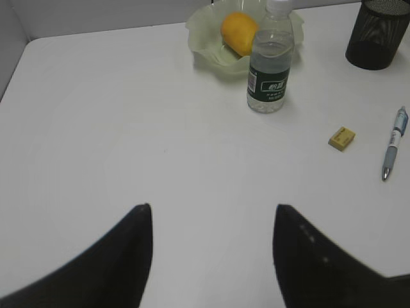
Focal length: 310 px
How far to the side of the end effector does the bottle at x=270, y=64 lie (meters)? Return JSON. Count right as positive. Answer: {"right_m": 0.084}
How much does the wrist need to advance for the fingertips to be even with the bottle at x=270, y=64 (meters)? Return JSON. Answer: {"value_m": 0.339}
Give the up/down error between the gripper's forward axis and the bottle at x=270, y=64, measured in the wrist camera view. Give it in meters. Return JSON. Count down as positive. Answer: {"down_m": -0.022}
